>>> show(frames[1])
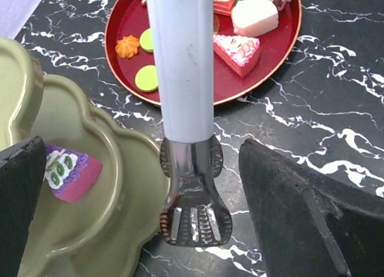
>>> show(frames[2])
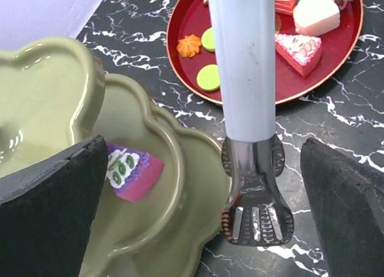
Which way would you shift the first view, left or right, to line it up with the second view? Right.
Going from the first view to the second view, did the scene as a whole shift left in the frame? No.
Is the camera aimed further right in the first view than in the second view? Yes.
